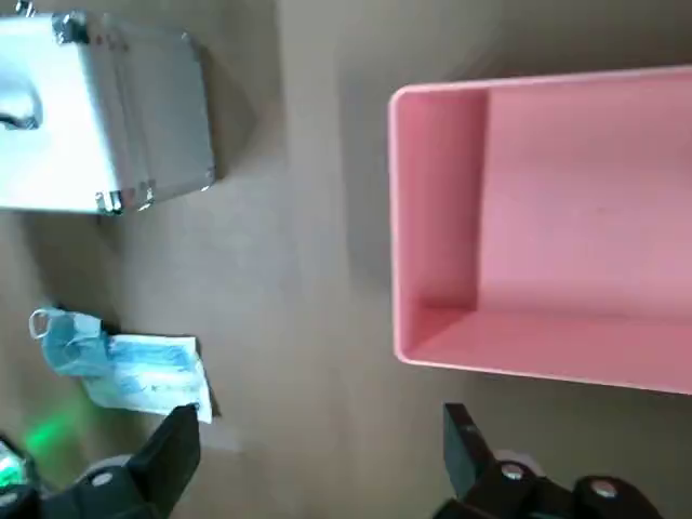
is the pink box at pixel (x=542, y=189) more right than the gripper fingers yes
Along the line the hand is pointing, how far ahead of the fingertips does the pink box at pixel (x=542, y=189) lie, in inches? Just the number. 9.9
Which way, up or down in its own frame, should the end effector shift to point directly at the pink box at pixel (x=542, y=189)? up
